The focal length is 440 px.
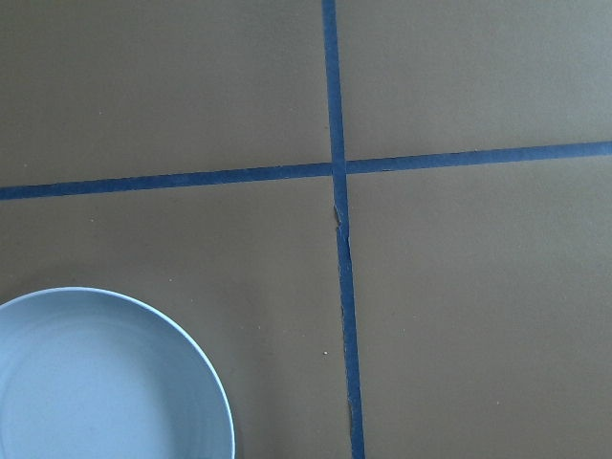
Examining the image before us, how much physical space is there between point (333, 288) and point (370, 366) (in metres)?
0.067

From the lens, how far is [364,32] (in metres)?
0.336

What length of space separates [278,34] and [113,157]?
0.517 feet

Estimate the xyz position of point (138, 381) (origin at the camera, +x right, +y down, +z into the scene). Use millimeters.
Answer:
(-130, 118, 341)

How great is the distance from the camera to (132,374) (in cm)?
34.1

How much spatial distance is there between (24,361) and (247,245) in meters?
0.192

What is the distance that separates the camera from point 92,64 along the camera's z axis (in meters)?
0.339

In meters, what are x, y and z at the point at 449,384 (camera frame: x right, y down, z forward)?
(0.110, 0.121, 0.341)

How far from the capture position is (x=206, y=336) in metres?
0.344

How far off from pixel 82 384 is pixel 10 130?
0.205 meters

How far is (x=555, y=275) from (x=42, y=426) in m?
0.412

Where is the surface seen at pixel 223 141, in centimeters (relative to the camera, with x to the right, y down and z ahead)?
(-6.4, -6.7, 33.9)

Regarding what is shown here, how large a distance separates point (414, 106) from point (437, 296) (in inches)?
5.77

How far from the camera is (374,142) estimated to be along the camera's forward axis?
338 millimetres

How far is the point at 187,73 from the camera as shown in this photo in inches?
13.31

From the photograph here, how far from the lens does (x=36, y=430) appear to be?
0.341m

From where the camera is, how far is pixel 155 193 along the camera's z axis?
34.1 cm

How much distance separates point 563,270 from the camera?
338 mm
